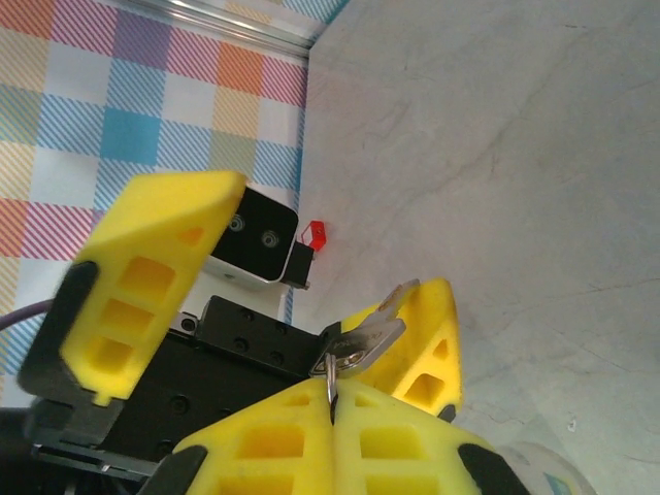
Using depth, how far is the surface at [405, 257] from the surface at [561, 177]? 19 centimetres
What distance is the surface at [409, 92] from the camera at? 47 centimetres
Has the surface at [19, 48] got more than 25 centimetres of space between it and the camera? yes
